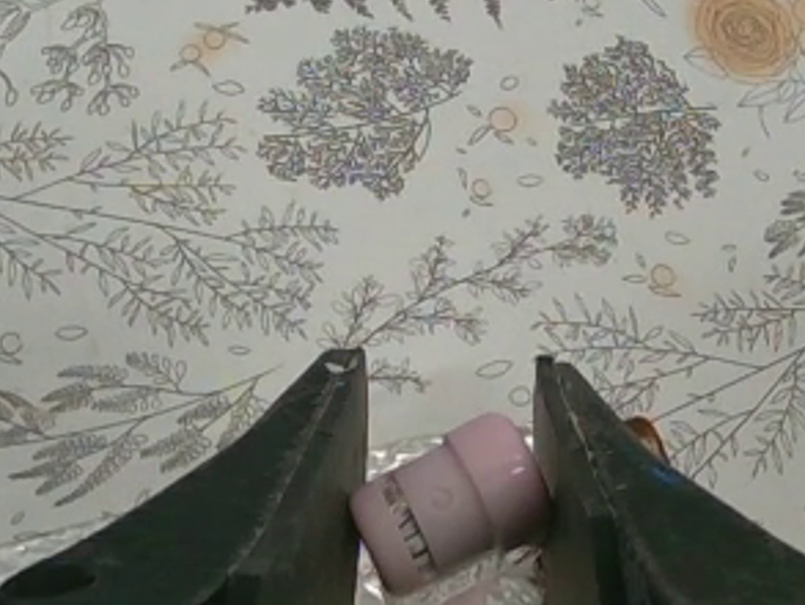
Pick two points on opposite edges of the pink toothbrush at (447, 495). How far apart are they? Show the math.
True size ≈ 1.4 cm
Endpoints: (429, 448), (474, 560)
Size in pixels = √((474 − 429)² + (560 − 448)²) = 121 px
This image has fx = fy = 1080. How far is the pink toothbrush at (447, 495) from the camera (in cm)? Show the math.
Distance = focal length × true size / size in pixels = 1080 × 1.4 / 121 = 12.5 cm
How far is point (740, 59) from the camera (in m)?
0.377
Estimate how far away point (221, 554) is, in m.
0.081
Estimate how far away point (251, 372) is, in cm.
31.2
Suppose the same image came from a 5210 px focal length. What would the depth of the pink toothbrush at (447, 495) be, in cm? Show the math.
Distance = focal length × true size / size in pixels = 5210 × 1.4 / 121 = 60.3 cm
